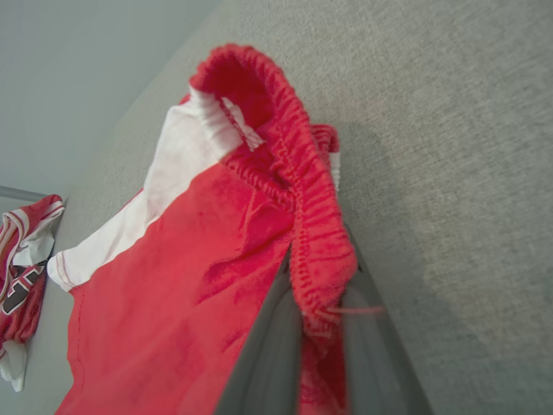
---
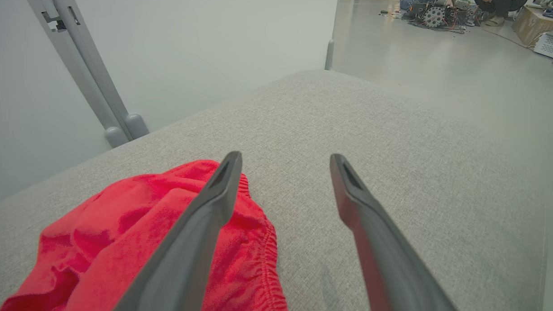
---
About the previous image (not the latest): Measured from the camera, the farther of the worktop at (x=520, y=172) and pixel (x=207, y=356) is pixel (x=207, y=356).
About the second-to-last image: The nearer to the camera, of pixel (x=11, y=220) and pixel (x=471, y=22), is pixel (x=471, y=22).
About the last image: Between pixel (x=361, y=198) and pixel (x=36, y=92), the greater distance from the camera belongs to pixel (x=36, y=92).
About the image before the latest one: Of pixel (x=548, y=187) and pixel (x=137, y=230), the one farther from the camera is pixel (x=137, y=230).
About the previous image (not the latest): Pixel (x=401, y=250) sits 9.4 centimetres from the camera.
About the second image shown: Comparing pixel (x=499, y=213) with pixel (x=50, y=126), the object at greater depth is pixel (x=50, y=126).
